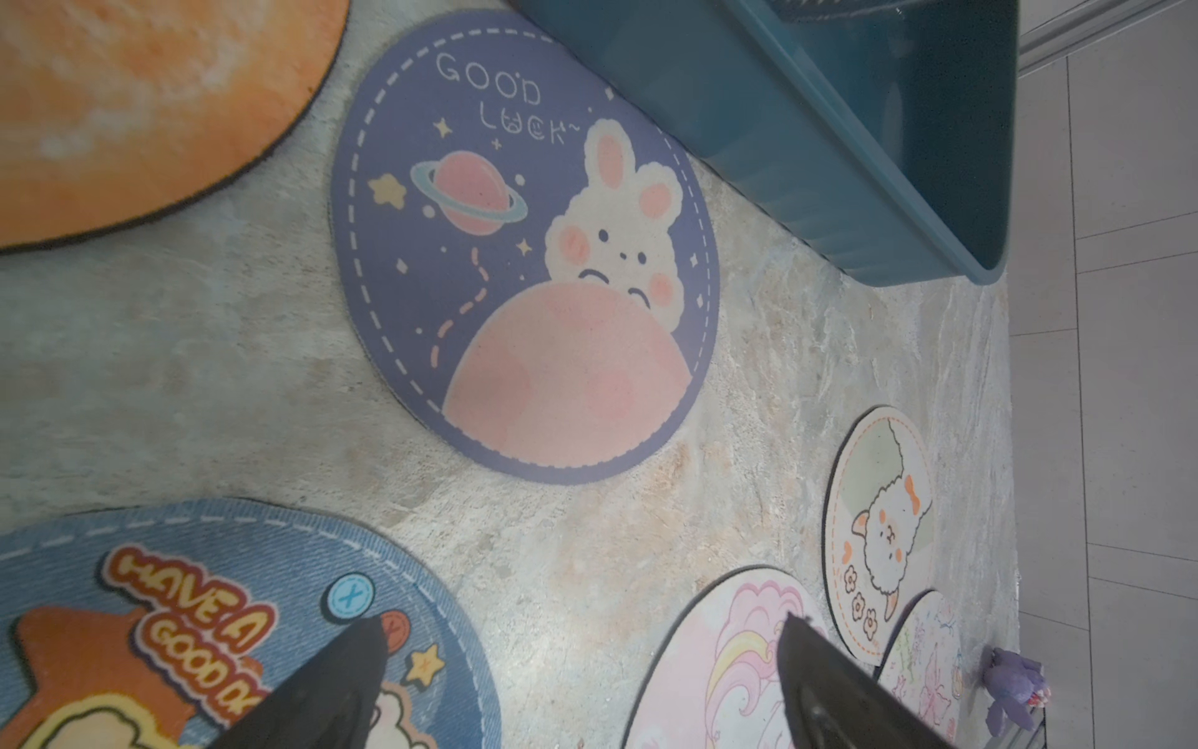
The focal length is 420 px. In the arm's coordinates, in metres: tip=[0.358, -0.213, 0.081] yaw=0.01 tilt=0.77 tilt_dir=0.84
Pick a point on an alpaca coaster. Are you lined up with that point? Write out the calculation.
Alpaca coaster: pixel (880, 513)
Where the gripper would land if lowered straight down: (485, 544)
Offset right in the picture: about 0.299 m
Offset up in the picture: about -0.023 m (measured parallel to the ground, though from here the point appears above the landing spot)
Picture right, in the arm's axes = (cos(yaw), sin(yaw)) = (cos(0.01), sin(0.01)) = (1.000, 0.010)
Picture up, in the arm's axes = (-sin(yaw), cos(yaw)) = (-0.010, 1.000)
Move = offset right * picture right + offset up * picture up = 0.299 * (1.000, 0.010) + (-0.023) * (-0.010, 1.000) = (0.299, -0.020) m
New position = tip + move = (0.358, -0.213) + (0.299, -0.020) = (0.657, -0.233) m
Length of the move = sqrt(0.299^2 + (-0.020)^2) = 0.300 m
Lined up (within 0.02 m)? 0.300 >= 0.02, so no
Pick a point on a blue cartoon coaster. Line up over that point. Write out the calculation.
Blue cartoon coaster: pixel (526, 240)
Where the gripper would land if lowered straight down: (485, 544)
Offset right in the picture: about 0.012 m
Offset up in the picture: about 0.107 m
Picture right, in the arm's axes = (cos(yaw), sin(yaw)) = (cos(0.01), sin(0.01)) = (1.000, 0.010)
Picture up, in the arm's axes = (-sin(yaw), cos(yaw)) = (-0.010, 1.000)
Move = offset right * picture right + offset up * picture up = 0.012 * (1.000, 0.010) + 0.107 * (-0.010, 1.000) = (0.011, 0.107) m
New position = tip + move = (0.358, -0.213) + (0.011, 0.107) = (0.369, -0.106) m
Length of the move = sqrt(0.011^2 + 0.107^2) = 0.108 m
Already lined up (within 0.02 m)? 0.108 >= 0.02, so no
